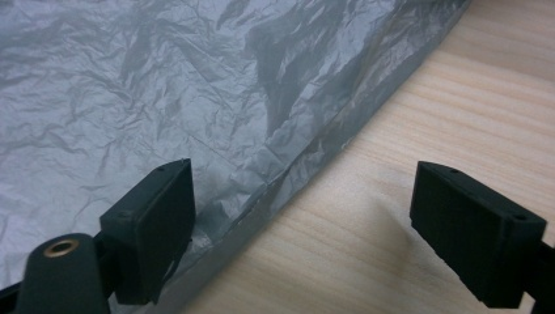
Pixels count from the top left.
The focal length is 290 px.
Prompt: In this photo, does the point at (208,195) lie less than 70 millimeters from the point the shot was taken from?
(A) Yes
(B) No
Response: B

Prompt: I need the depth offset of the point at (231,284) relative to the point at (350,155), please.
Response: -25 millimeters

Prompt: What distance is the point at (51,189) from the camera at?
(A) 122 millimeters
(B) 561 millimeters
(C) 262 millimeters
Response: A

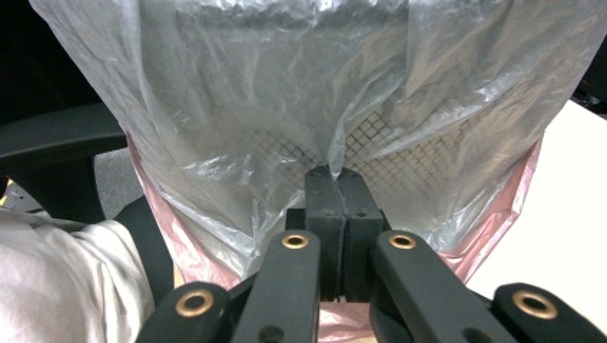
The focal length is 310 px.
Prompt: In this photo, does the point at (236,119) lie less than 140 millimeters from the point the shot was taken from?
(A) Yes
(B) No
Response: A

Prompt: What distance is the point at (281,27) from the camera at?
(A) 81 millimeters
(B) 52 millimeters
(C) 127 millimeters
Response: A

